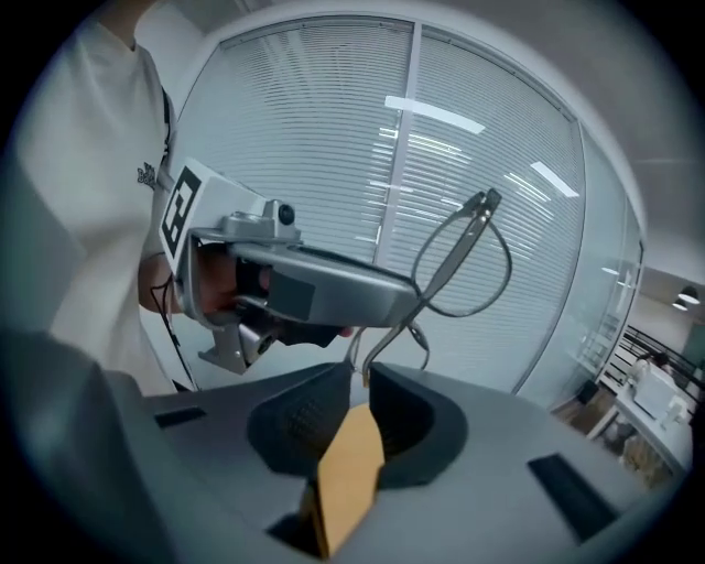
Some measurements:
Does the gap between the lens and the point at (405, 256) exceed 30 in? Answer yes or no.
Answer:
No.
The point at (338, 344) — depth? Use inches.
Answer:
Approx. 25.0 in.
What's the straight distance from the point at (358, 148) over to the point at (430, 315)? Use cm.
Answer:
Approx. 62.6 cm.
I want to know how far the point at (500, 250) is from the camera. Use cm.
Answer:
Approx. 51.0 cm.
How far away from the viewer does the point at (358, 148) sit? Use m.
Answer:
Approx. 0.436 m.
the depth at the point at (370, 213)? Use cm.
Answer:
Approx. 49.4 cm.
